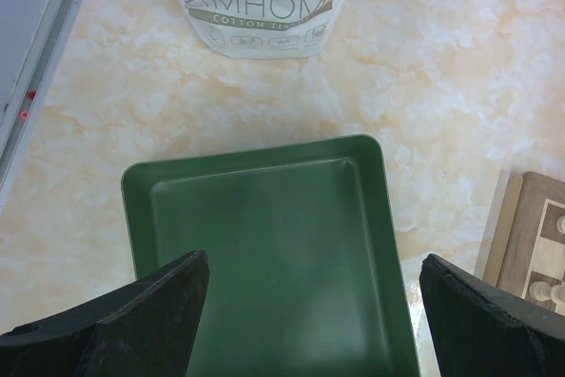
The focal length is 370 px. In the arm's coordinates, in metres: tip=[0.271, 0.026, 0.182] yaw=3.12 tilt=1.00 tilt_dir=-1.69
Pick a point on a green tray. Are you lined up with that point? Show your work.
Green tray: at (302, 348)
Going straight down, the gripper lands at: (285, 263)
Offset right in the picture ≈ 0.015 m
Offset up in the picture ≈ -0.071 m
Picture right, in the arm's axes = (cos(yaw), sin(yaw)) = (cos(3.12), sin(3.12)) = (-1.000, 0.022)
Picture up, in the arm's axes = (-sin(yaw), cos(yaw)) = (-0.022, -1.000)
Move = offset right * picture right + offset up * picture up = 0.015 * (-1.000, 0.022) + (-0.071) * (-0.022, -1.000) = (-0.013, 0.071) m
Goal = tip + move = (0.271, 0.026) + (-0.013, 0.071) = (0.258, 0.097) m
Distance to move = sqrt((-0.013)^2 + 0.071^2) = 0.072 m
Lined up (within 0.02 m)? 0.072 >= 0.02, so no
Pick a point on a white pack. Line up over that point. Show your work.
White pack: at (254, 23)
Going straight down, the gripper lands at: (285, 263)
Offset right in the picture ≈ -0.028 m
Offset up in the picture ≈ 0.169 m
Picture right, in the arm's axes = (cos(yaw), sin(yaw)) = (cos(3.12), sin(3.12)) = (-1.000, 0.022)
Picture up, in the arm's axes = (-sin(yaw), cos(yaw)) = (-0.022, -1.000)
Move = offset right * picture right + offset up * picture up = -0.028 * (-1.000, 0.022) + 0.169 * (-0.022, -1.000) = (0.024, -0.170) m
Goal = tip + move = (0.271, 0.026) + (0.024, -0.170) = (0.295, -0.144) m
Distance to move = sqrt(0.024^2 + (-0.170)^2) = 0.172 m
Lined up already (within 0.02 m)? 0.172 >= 0.02, so no
